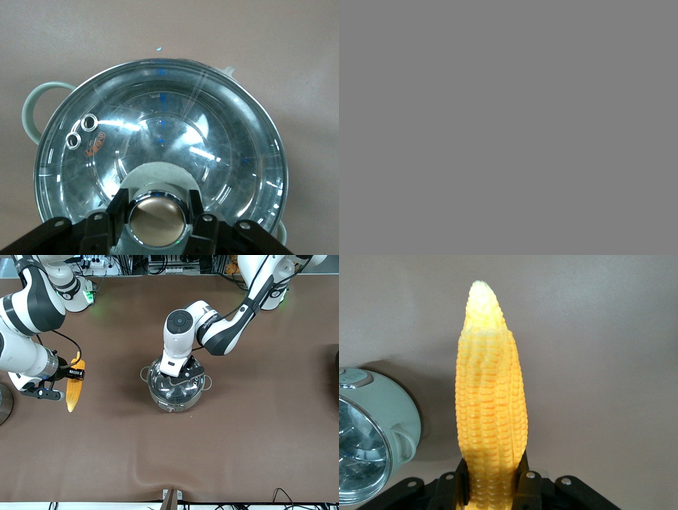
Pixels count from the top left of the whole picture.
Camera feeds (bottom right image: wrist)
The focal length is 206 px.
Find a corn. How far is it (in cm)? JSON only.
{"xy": [489, 392], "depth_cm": 11.7}
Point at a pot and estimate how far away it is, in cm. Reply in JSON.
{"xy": [386, 420], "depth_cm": 36.1}
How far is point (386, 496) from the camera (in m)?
0.10
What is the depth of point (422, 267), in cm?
38.6
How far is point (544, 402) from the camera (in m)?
0.46
